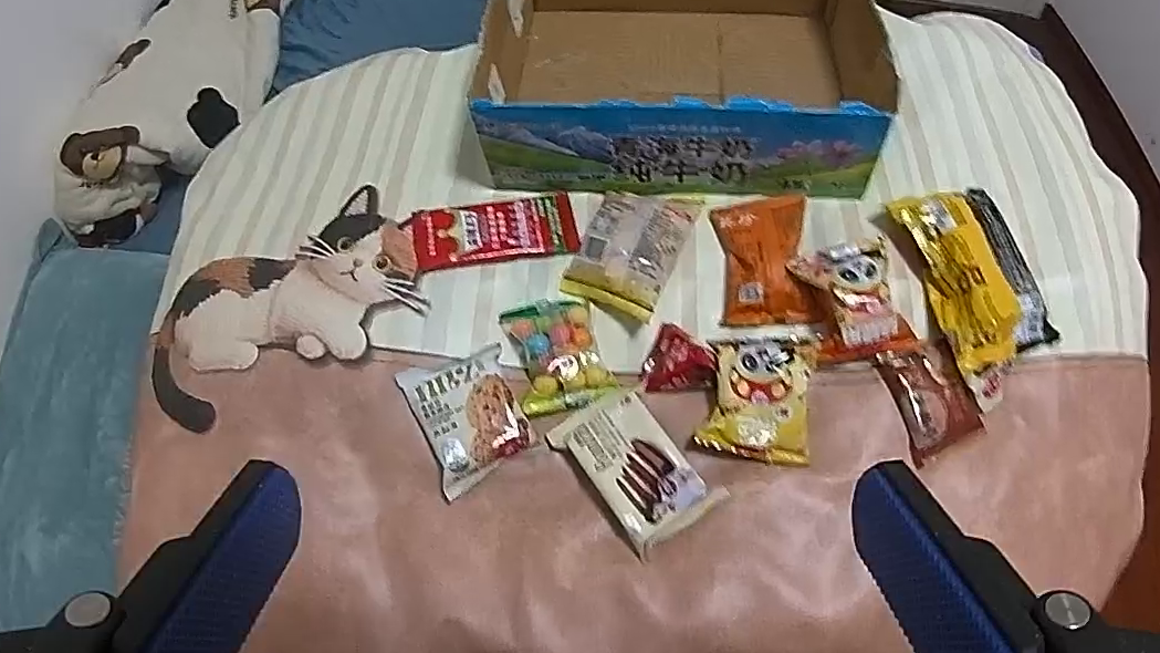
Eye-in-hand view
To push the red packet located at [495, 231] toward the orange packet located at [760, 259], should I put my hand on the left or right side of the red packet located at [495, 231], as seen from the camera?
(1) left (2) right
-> 1
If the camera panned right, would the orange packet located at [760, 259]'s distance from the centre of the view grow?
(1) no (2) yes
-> 1
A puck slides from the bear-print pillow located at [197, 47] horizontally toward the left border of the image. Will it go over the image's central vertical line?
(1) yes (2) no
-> 2
